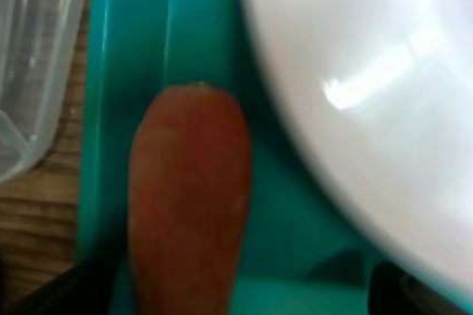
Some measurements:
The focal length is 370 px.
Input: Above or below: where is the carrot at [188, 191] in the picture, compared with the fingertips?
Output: above
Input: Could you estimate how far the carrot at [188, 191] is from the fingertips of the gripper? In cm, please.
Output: about 3 cm
